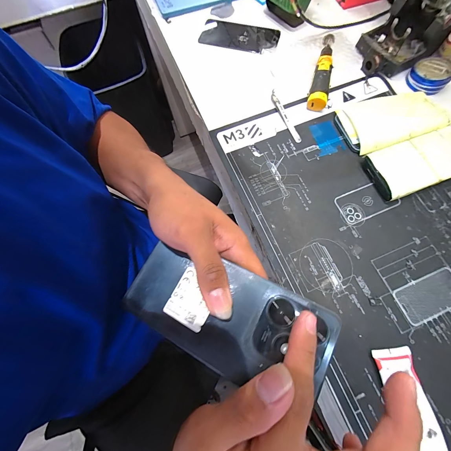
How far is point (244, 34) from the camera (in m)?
0.457
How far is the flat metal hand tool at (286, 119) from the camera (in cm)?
38.9
